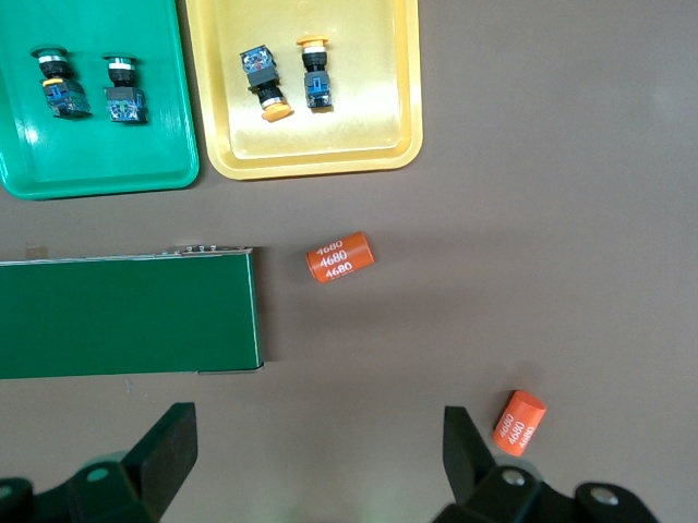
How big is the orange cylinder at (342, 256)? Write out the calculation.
True size ≈ 7.9 cm
Edges: (311, 270), (368, 246)
Apparent size = √((368 − 311)² + (270 − 246)²) = 62 px
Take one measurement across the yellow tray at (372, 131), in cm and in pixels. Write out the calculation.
True size ≈ 26.4 cm
Edges: (200, 90), (420, 81)
Apparent size = √((420 − 200)² + (90 − 81)²) = 220 px
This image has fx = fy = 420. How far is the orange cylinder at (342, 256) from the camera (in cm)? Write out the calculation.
Depth = focal length × true size ÷ apparent size = 420 × 7.9 ÷ 62 = 53.5 cm
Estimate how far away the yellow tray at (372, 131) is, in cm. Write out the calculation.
Depth = focal length × true size ÷ apparent size = 420 × 26.4 ÷ 220 = 50.4 cm
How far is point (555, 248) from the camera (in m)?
0.569
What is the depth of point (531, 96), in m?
0.526
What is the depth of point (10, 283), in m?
0.506
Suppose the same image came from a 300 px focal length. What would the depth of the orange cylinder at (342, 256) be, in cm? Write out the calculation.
Depth = focal length × true size ÷ apparent size = 300 × 7.9 ÷ 62 = 38.2 cm
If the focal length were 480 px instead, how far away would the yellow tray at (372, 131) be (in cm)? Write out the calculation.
Depth = focal length × true size ÷ apparent size = 480 × 26.4 ÷ 220 = 57.6 cm
